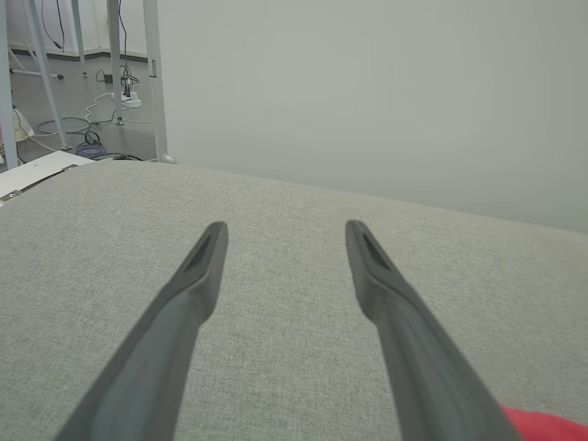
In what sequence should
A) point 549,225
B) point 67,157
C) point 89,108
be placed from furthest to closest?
point 89,108 → point 67,157 → point 549,225

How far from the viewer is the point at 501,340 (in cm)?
25.6

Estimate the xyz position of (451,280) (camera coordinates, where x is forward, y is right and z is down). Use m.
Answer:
(0.306, 0.155, 0.059)

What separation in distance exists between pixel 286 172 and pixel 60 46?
3.15m

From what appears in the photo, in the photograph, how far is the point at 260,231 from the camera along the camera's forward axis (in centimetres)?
32.4

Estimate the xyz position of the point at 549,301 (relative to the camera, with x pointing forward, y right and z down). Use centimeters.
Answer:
(30.4, 25.2, 8.0)

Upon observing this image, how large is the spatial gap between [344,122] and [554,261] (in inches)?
15.99

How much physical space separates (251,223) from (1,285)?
0.23 metres

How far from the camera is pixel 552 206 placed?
2.194ft

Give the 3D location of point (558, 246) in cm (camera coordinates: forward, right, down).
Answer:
(41.3, 35.5, 3.5)

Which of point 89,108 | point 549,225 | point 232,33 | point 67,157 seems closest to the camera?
point 232,33

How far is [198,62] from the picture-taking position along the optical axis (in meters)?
0.57

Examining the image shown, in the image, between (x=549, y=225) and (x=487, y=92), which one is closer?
(x=487, y=92)

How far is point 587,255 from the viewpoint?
0.41 meters

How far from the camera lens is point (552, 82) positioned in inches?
20.75

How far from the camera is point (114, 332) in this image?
0.682 feet

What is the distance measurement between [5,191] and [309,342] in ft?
2.56

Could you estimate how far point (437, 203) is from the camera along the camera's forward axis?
2.280 ft

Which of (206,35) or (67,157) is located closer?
(206,35)

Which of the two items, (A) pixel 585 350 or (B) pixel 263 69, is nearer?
(A) pixel 585 350

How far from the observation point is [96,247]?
0.27m

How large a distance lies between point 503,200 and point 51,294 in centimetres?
79.9

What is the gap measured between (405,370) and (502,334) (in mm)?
258
